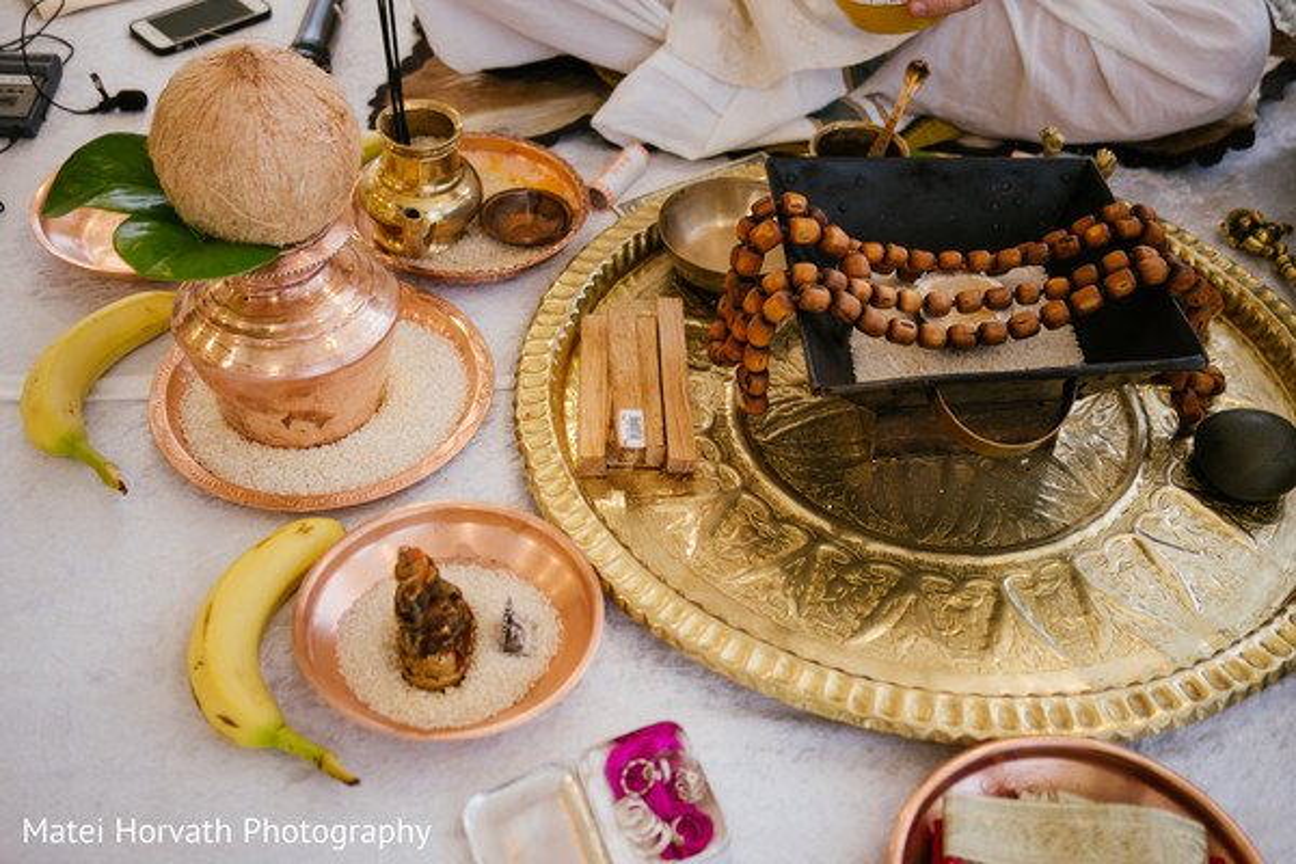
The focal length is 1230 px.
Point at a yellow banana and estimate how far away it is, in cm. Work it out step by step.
Position in the image: (243, 640)
Endpoints: (243, 746), (271, 534)
Size in pixels = √((271 − 243)² + (746 − 534)²) = 214 px
Physical size ≈ 12.4 cm
Depth = focal length × physical size ÷ size in pixels = 1230 × 12.4 ÷ 214 = 71.3 cm
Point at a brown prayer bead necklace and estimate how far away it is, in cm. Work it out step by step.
Position in the image: (875, 301)
Endpoints: (720, 301), (1199, 275)
Size in pixels = √((1199 − 720)² + (301 − 275)²) = 480 px
Physical size ≈ 30.3 cm
Depth = focal length × physical size ÷ size in pixels = 1230 × 30.3 ÷ 480 = 77.6 cm
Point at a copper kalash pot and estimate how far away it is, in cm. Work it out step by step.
Position in the image: (294, 340)
Endpoints: (206, 383), (400, 290)
Size in pixels = √((400 − 206)² + (383 − 290)²) = 215 px
Physical size ≈ 13.5 cm
Depth = focal length × physical size ÷ size in pixels = 1230 × 13.5 ÷ 215 = 77.2 cm
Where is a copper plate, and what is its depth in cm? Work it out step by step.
Position in the image: (249, 497)
Endpoints: (163, 454), (491, 376)
Size in pixels = √((491 − 163)² + (454 − 376)²) = 337 px
Physical size ≈ 24.0 cm
Depth = focal length × physical size ÷ size in pixels = 1230 × 24.0 ÷ 337 = 87.6 cm
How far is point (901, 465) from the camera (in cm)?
83.8
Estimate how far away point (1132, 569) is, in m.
0.79
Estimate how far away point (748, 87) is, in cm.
108.6
